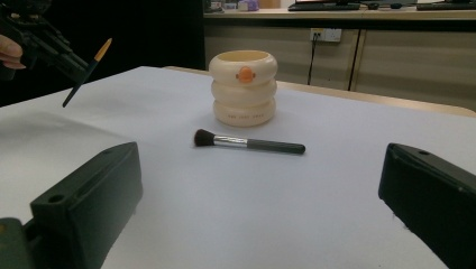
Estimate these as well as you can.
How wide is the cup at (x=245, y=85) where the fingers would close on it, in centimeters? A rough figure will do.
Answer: 10 cm or so.
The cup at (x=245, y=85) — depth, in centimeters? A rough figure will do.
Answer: About 34 cm from the camera.
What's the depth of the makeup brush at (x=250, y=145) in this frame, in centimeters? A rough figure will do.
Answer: Approximately 32 cm.
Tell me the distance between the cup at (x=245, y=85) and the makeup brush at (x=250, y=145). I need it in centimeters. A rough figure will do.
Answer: It's about 8 cm.
